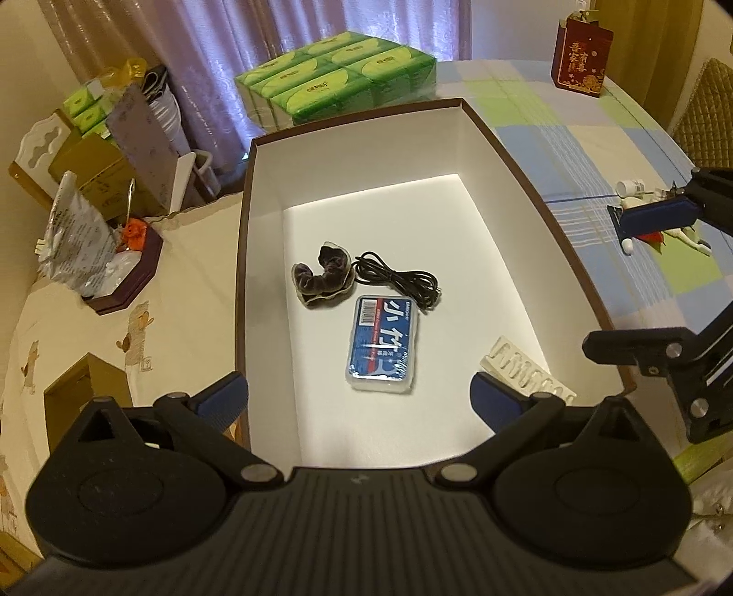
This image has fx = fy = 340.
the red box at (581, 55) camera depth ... 17.7 inches
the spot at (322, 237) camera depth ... 16.0 inches
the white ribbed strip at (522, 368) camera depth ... 9.9 inches
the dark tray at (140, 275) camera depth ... 30.7 inches
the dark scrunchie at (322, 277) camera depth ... 13.2 inches
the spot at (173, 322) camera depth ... 28.6 inches
